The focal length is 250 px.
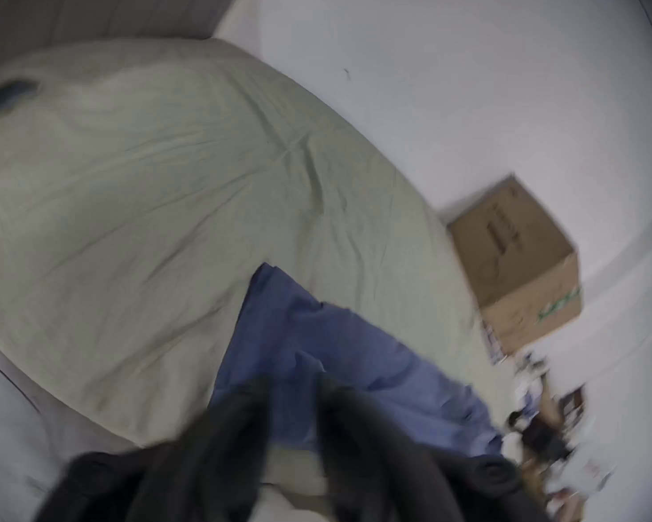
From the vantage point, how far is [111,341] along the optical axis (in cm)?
11.7

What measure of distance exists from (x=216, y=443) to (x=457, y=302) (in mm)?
818

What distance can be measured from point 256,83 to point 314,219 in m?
0.519

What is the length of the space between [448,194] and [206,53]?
1.253 meters

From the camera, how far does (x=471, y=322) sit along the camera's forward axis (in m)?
0.763

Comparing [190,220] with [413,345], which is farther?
[413,345]

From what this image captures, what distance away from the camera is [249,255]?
9.71 inches

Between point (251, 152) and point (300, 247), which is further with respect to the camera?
point (251, 152)

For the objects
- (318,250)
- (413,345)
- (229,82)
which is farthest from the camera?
(229,82)

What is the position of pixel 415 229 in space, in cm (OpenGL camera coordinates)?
(28.2, 9.9, -75.8)

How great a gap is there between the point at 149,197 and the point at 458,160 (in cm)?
131.3

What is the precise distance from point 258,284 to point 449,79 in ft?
3.936

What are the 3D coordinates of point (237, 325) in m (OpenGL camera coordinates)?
(-0.073, -0.054, -0.196)

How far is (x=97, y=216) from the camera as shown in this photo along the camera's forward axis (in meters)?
0.147

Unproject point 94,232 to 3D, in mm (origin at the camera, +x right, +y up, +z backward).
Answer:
(-179, 24, -140)

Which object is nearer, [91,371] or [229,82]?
[91,371]

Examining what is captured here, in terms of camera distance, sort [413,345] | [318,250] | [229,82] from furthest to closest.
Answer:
[229,82] → [413,345] → [318,250]

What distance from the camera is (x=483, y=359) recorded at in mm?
709

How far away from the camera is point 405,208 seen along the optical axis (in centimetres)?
80.1

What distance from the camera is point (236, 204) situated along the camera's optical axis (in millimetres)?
272

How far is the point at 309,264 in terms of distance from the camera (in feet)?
1.008

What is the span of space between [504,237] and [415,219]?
54.4 centimetres

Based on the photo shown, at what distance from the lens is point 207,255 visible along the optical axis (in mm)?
210
